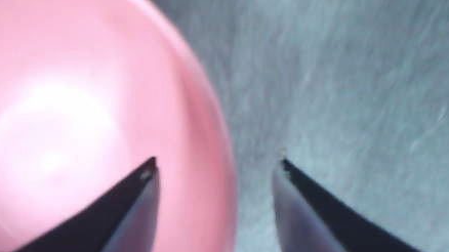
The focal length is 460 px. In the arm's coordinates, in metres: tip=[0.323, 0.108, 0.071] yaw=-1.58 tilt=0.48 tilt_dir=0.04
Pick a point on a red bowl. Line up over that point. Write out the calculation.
Red bowl: at (35, 121)
Going straight down, the gripper lands at: (219, 155)
Offset right in the image ≈ -0.079 m
Offset up in the image ≈ 0.013 m
Image right, in the arm's axes = (cos(yaw), sin(yaw)) = (cos(-1.58), sin(-1.58)) = (-0.009, -1.000)
Image up, in the arm's axes = (-sin(yaw), cos(yaw)) = (1.000, -0.009)
Move = offset right · image right + offset up · image up = -0.079 · (-0.009, -1.000) + 0.013 · (1.000, -0.009) = (0.014, 0.079) m
Target = tip + move = (0.323, 0.108) + (0.014, 0.079) = (0.337, 0.187) m
Distance to move = √(0.014² + 0.079²) = 0.080 m
Lined up before moving (within 0.02 m)? 0.080 ≥ 0.02, so no
